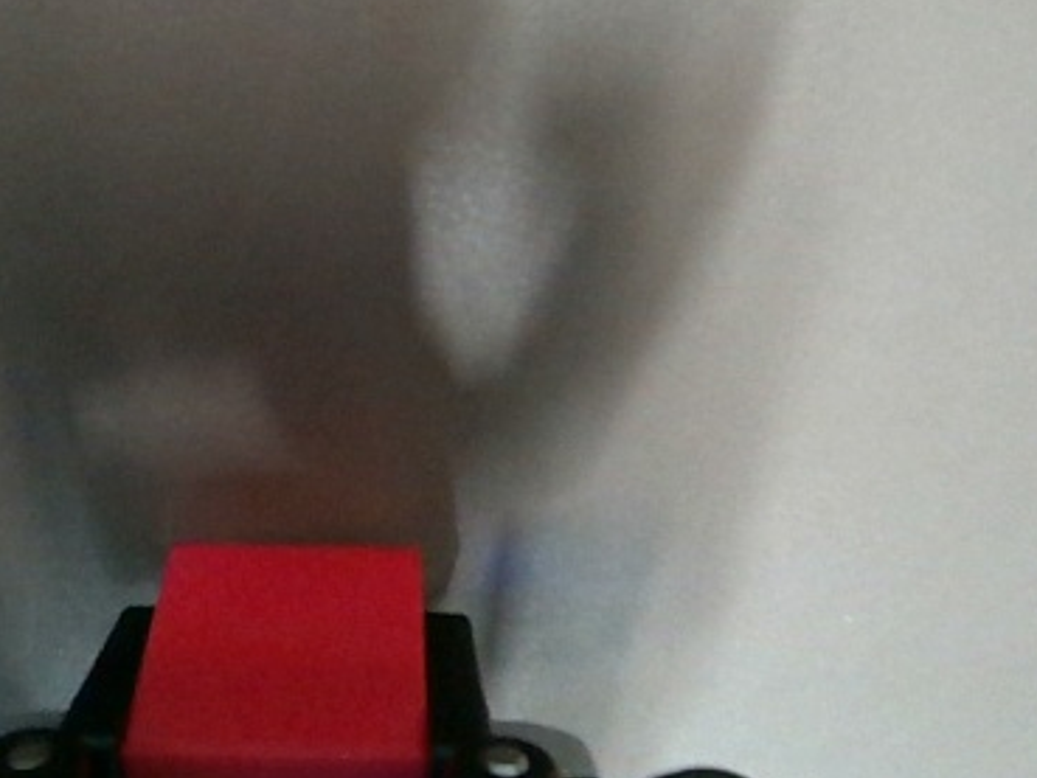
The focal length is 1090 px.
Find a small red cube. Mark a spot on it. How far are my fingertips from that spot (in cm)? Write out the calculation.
Where the fingertips would meet: pixel (294, 721), depth ≈ 16.4 cm
Small red cube: pixel (285, 734), depth ≈ 12.1 cm
Forward = object depth - fingertip depth = 12.1 - 16.4 = -4.3 cm
Right of the fingertips ≈ 0.2 cm
Down from the fingertips ≈ -1.5 cm
Straight-line distance = sqrt(forward^2 + right^2 + down^2) = sqrt((-4.3)^2 + 0.2^2 + (-1.5)^2) = 4.6 cm
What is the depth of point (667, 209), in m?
0.121
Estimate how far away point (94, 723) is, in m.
0.127
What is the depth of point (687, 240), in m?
0.124
